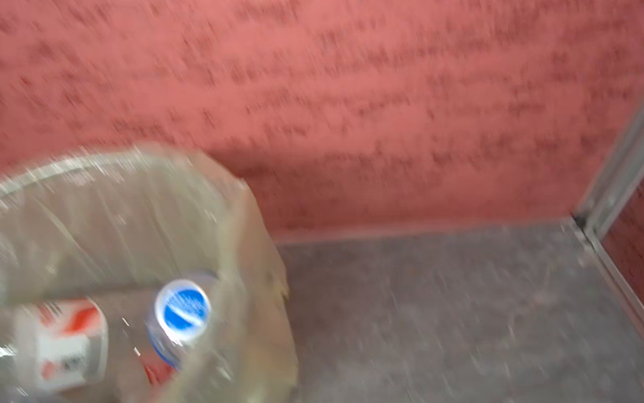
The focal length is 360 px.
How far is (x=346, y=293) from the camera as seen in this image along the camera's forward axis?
0.515 m

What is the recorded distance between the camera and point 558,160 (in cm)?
54.5

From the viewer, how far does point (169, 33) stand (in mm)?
400

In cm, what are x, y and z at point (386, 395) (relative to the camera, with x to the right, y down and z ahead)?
(7.6, 21.4, 41.2)

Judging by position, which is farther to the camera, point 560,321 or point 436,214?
point 436,214

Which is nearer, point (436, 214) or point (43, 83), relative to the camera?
point (43, 83)

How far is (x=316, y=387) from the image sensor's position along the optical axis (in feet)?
1.388

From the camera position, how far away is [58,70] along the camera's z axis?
420 millimetres

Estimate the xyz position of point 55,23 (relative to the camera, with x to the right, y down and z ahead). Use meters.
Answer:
(-0.288, -0.178, 0.388)

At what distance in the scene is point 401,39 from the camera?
42.2cm

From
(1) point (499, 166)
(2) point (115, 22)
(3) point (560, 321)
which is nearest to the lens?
(2) point (115, 22)

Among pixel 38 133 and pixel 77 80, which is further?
pixel 38 133

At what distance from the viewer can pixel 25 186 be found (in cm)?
27.9

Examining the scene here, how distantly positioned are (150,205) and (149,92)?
7.65 inches

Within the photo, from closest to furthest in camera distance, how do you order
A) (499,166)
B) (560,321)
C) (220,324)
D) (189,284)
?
(220,324), (189,284), (560,321), (499,166)

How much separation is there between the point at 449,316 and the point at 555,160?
264 millimetres

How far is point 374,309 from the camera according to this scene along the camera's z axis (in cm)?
49.5

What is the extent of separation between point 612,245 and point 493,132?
0.909ft

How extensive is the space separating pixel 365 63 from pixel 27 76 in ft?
1.316

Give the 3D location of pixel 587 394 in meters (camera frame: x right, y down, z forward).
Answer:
(0.293, 0.201, 0.401)

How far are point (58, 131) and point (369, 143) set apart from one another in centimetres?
42.0

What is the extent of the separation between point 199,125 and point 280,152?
0.367ft

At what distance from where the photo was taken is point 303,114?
1.551ft
